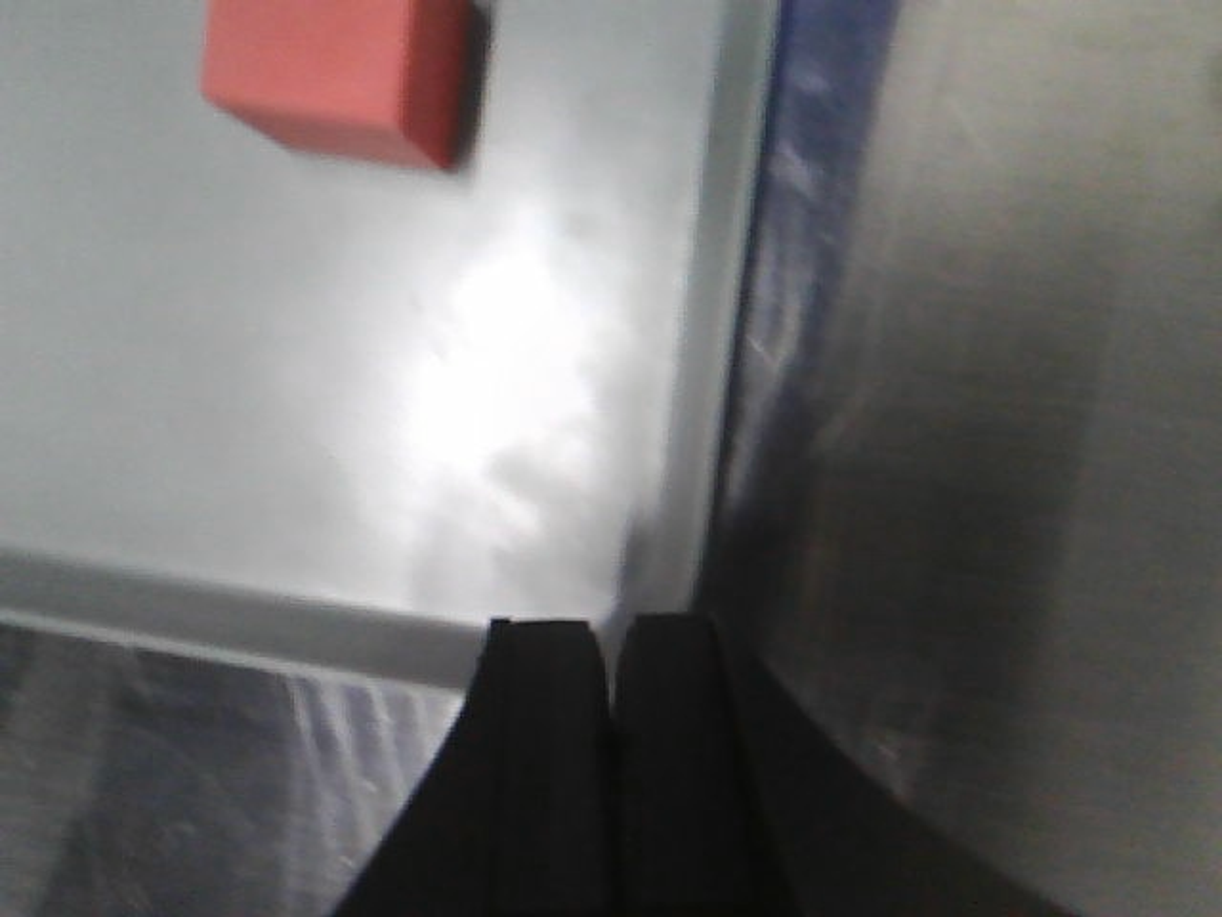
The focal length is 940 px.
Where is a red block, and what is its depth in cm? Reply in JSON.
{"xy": [346, 77], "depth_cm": 15.9}
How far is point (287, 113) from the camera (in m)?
0.16
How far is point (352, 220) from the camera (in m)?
0.20
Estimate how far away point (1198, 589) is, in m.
0.19
